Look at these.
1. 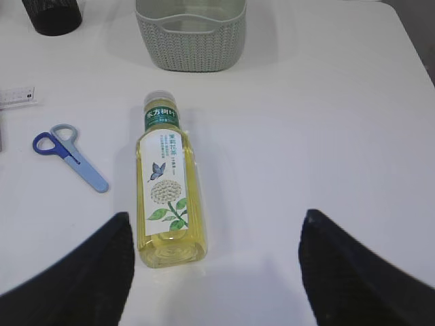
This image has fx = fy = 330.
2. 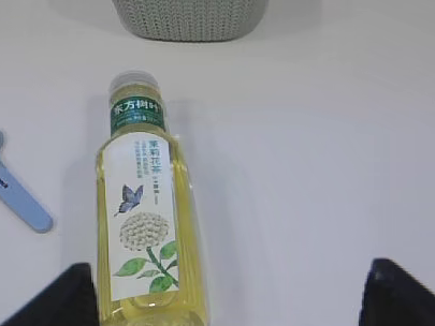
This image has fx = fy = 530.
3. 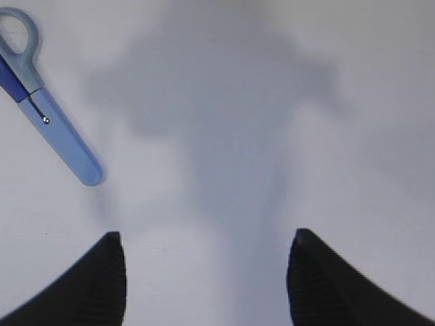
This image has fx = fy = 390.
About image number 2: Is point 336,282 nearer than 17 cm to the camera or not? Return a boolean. False
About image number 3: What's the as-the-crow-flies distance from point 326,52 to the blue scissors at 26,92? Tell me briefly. Best guess: 20 cm.
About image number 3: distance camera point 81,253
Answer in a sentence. Point 81,253 sits about 27 cm away.
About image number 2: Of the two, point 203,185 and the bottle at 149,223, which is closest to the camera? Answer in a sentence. It looks like the bottle at 149,223 is nearer.
